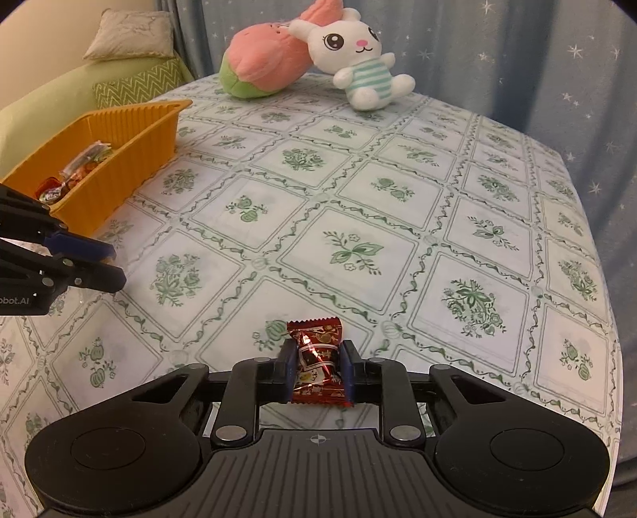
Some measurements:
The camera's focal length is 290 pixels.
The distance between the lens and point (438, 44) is 459 millimeters.
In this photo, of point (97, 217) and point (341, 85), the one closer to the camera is point (97, 217).
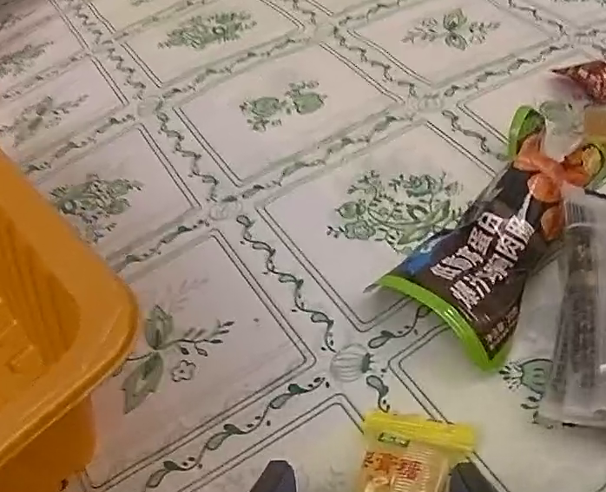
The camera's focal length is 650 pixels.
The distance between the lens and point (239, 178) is 264 millimeters.
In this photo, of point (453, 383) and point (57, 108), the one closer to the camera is point (453, 383).
